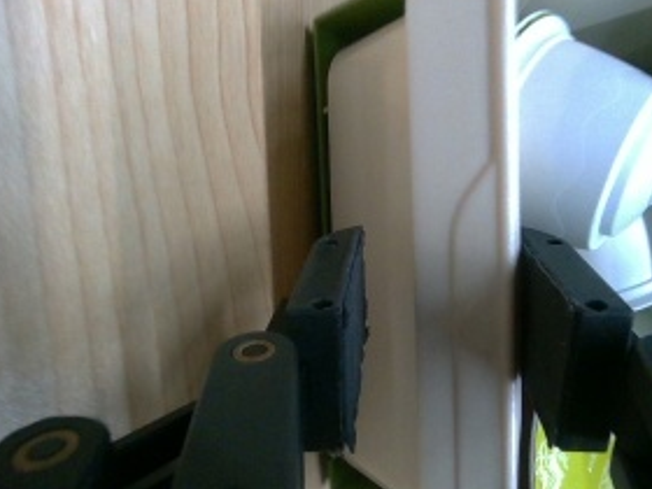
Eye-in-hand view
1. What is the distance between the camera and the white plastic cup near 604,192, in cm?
9.1 centimeters.
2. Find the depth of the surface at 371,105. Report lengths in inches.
4.8 inches.
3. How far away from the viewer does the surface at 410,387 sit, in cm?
11.6 centimeters.
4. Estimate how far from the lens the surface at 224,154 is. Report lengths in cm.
11.5 centimeters.
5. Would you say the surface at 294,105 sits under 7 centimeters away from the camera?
No.
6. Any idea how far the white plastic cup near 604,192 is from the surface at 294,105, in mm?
82 millimeters.
